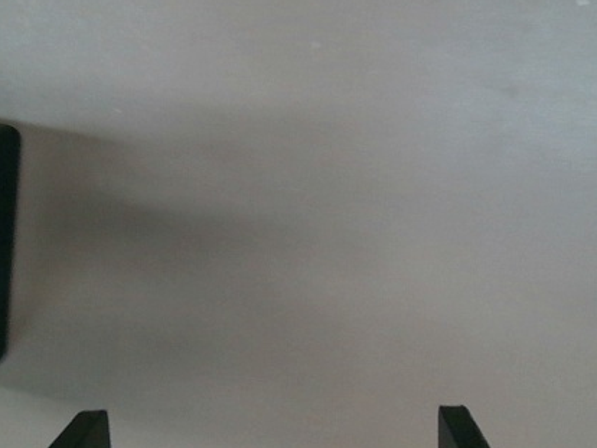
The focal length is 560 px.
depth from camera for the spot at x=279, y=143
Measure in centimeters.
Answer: About 45.1 cm
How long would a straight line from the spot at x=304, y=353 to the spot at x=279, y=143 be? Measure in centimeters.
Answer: About 18.2 cm
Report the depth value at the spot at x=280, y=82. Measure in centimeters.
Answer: About 44.0 cm
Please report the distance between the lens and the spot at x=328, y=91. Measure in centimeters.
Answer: About 43.6 cm
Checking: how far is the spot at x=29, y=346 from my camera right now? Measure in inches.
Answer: About 20.6 in
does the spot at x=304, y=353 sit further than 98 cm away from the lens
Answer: Nope
